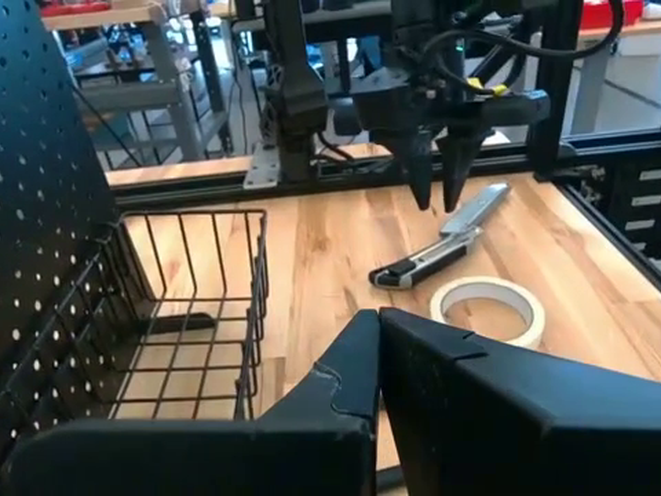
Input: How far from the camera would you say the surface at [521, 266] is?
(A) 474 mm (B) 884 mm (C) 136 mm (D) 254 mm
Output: A
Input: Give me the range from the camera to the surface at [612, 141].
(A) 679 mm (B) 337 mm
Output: A
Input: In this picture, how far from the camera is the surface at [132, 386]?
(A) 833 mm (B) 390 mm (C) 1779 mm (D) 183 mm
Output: B
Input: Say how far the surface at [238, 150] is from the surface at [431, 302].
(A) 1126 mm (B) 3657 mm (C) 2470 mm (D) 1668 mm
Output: C
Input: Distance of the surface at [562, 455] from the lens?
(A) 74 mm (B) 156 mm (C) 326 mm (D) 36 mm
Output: D
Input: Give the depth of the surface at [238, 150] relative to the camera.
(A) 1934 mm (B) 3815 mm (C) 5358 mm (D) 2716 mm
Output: D
